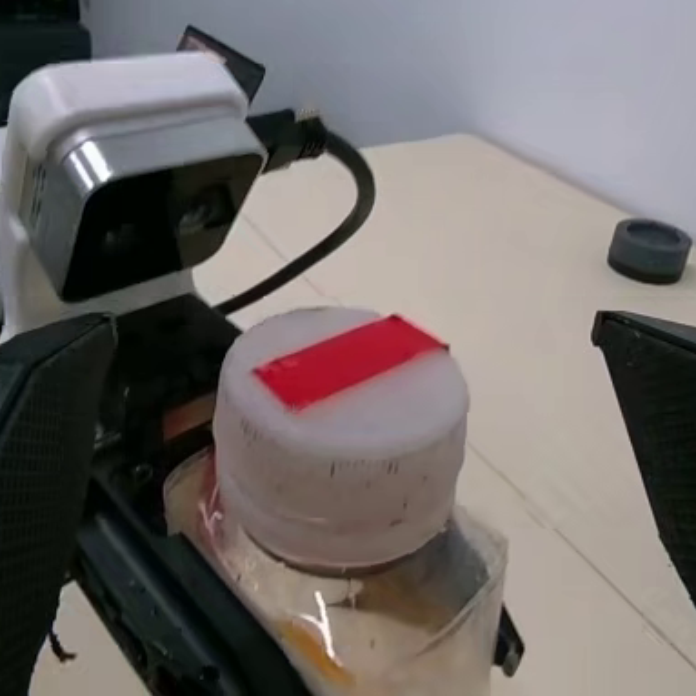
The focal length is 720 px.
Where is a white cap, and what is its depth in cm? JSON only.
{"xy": [338, 484], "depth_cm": 10.1}
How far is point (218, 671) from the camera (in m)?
0.110
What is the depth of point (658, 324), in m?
0.093
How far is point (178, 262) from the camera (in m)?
0.169
